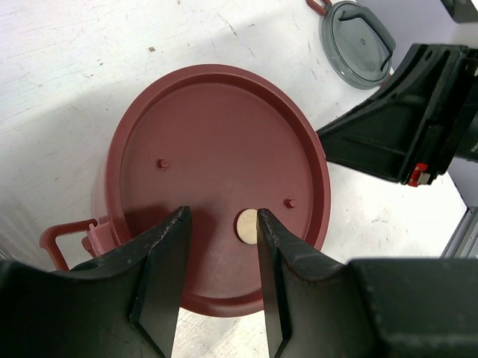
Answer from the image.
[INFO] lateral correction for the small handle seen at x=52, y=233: Left
